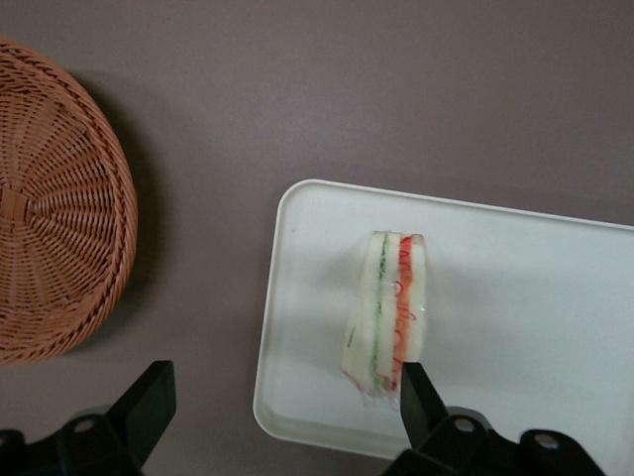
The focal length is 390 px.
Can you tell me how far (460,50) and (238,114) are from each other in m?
0.211

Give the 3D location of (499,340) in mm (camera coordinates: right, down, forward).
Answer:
(177, 95, 375)

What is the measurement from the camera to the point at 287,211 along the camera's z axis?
37.2 cm

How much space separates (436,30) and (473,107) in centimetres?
7.6

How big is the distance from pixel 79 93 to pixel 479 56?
345 millimetres

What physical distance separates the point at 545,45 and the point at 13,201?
525 mm

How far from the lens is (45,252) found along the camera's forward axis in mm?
387

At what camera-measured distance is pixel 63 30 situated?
14.46 inches

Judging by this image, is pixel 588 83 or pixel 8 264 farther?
pixel 8 264

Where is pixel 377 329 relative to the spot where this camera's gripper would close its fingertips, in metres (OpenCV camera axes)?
(0.063, 0.022, 0.169)

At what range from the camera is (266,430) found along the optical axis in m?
0.397

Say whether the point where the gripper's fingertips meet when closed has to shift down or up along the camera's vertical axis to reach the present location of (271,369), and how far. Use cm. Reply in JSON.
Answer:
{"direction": "down", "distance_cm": 7.8}

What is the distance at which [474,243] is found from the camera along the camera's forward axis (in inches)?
14.35

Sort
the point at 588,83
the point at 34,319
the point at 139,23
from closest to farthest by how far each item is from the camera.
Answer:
the point at 588,83, the point at 139,23, the point at 34,319

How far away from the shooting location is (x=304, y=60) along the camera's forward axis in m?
0.355

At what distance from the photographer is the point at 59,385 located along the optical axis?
422mm

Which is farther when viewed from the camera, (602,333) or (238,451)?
(238,451)

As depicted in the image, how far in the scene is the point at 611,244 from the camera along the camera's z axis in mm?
355

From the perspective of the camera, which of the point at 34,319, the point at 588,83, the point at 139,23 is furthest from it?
the point at 34,319

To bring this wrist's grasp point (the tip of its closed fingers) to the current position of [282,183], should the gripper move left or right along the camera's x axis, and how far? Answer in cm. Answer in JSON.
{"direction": "left", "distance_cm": 2.4}

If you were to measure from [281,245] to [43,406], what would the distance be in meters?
0.329

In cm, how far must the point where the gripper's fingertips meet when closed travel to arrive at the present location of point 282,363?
24.3

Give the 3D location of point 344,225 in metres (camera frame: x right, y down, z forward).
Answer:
(0.024, -0.017, 0.371)

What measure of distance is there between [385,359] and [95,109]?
320mm

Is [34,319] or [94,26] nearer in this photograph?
[94,26]

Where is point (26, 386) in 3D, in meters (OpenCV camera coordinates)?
(-0.326, 0.159, 0.425)

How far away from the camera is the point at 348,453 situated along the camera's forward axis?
15.97 inches
